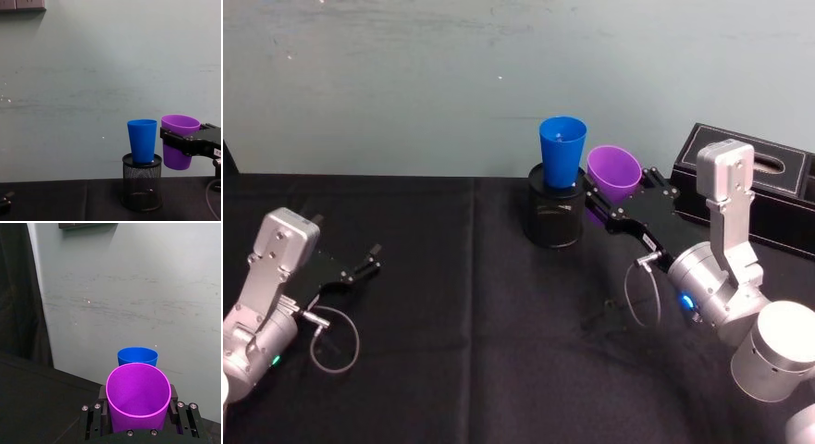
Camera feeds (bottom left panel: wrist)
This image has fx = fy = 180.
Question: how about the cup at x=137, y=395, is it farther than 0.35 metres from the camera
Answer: no

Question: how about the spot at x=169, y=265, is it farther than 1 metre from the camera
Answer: no

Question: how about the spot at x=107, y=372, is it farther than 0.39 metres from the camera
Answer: yes

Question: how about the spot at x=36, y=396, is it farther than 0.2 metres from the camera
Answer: yes

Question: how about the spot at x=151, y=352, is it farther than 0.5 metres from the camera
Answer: no

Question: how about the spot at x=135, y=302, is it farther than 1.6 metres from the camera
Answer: no

